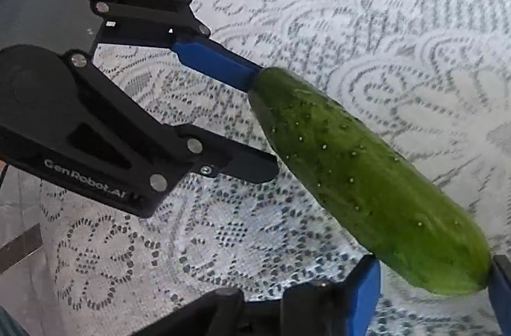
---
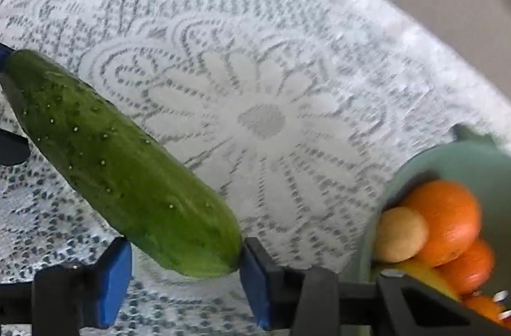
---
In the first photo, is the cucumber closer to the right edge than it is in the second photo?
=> yes
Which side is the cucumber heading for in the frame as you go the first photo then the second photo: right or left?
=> left
